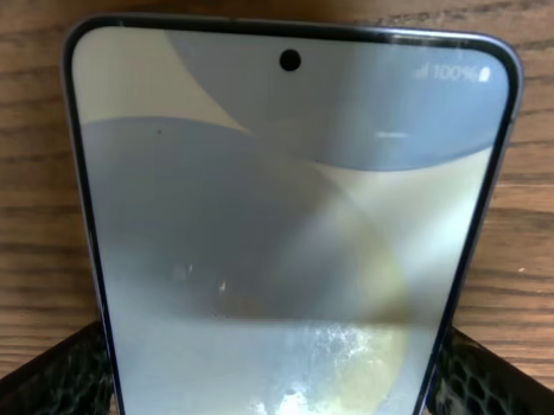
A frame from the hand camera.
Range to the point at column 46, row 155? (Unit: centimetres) approximately 7.7 cm
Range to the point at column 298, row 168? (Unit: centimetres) approximately 6.6 cm
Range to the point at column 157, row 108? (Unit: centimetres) approximately 6.2 cm
